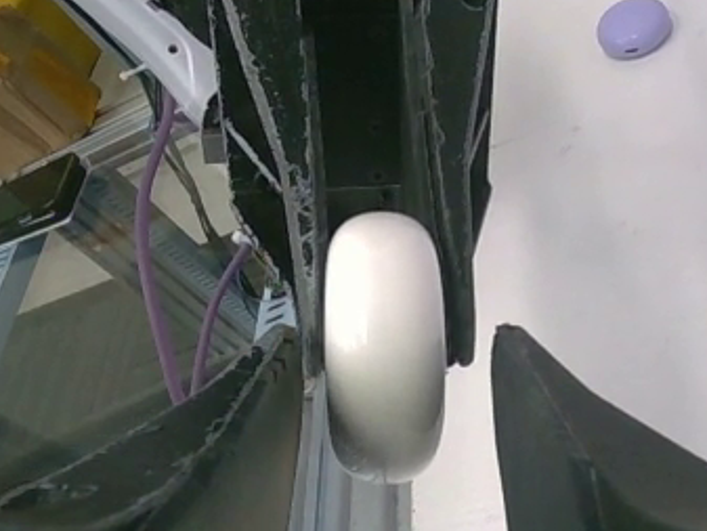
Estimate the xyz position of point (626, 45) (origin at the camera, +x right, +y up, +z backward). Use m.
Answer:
(0.184, 0.149, -0.535)

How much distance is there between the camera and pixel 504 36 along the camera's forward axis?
632 millimetres

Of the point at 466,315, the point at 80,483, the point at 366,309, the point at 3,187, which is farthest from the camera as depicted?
the point at 3,187

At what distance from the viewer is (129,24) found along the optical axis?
1.543 ft

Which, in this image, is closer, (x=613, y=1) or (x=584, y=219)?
(x=584, y=219)

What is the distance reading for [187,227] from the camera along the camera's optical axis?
828 millimetres

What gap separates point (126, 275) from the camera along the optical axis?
2.720 feet

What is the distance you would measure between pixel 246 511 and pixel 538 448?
34 millimetres

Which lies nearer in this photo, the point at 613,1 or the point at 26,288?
the point at 613,1

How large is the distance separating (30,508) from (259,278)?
56.4 cm

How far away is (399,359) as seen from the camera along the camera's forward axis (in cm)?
13.3

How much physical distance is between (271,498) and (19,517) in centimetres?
5.1

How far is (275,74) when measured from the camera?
171 mm

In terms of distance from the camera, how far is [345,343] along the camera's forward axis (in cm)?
13.5

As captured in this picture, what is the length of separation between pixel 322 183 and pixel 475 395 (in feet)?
1.008

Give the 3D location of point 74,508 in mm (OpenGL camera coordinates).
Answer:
(-23, -20, -69)

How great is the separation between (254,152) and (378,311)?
8.3cm

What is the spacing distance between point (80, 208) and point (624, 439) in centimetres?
81.1

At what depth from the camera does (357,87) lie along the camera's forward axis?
0.208 metres

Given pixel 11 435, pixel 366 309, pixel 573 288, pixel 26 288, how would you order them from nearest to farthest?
pixel 366 309 → pixel 573 288 → pixel 11 435 → pixel 26 288

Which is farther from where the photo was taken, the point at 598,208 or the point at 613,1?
the point at 613,1

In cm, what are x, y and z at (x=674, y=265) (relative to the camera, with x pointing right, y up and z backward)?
(17.5, 0.0, -43.3)

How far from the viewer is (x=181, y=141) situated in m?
0.845
